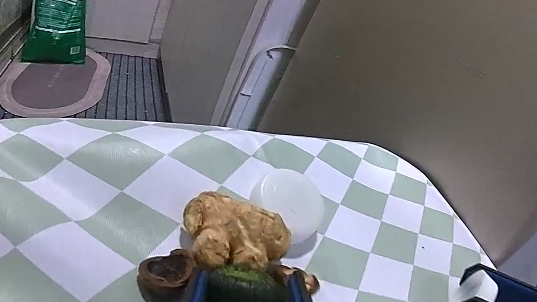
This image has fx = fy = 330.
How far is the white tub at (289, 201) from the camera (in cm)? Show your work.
Physical span ≈ 3.7 cm
Opposite edges: (265, 176), (317, 228)
Span in the image = √((317 - 265)² + (228 - 176)²) = 74 px
Distance from the camera = focal length × physical span / span in the image = 330 × 3.7 / 74 = 16.5 cm
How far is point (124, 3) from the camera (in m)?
1.059
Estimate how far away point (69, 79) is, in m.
0.966
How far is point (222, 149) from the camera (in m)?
0.175
